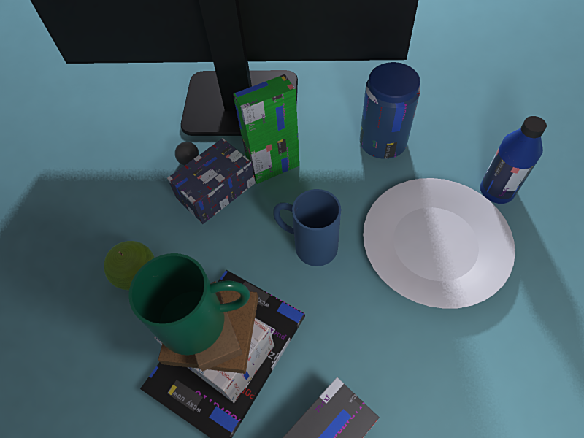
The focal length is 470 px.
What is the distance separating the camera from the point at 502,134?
33.73 inches

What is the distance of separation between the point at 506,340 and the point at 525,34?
679 mm

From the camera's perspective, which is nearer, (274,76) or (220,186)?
(220,186)

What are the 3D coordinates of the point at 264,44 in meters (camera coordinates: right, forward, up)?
(-0.047, 0.801, 0.297)

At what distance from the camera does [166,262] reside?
495mm

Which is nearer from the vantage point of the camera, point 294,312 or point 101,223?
point 294,312

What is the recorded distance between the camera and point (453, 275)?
715 mm

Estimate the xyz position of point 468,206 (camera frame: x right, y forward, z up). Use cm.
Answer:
(28.8, 76.8, 2.0)

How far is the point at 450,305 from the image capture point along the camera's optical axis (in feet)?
2.216

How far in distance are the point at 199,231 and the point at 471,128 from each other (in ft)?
1.729

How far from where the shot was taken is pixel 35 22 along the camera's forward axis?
1094 millimetres

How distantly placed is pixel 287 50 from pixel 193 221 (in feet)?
1.099

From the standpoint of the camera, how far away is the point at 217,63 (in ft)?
2.646

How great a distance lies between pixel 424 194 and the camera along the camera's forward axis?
0.784 metres

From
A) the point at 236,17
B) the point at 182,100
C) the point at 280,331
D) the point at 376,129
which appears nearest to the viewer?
the point at 280,331

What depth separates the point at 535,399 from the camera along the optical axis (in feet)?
2.042

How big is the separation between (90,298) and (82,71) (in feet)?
1.748
